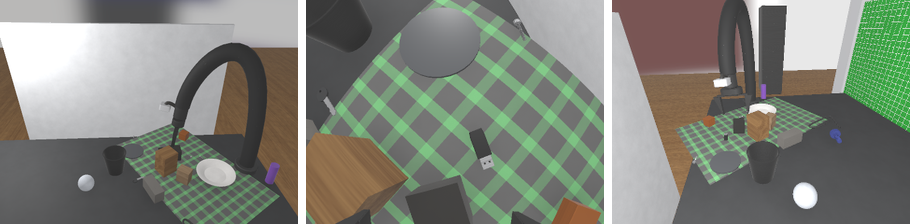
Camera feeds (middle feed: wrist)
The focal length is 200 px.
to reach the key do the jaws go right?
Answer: No.
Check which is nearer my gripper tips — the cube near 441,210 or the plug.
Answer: The cube.
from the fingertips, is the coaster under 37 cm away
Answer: Yes.
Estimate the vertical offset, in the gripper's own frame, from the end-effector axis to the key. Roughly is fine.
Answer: Up: 10 cm.
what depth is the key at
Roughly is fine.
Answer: 24 cm.
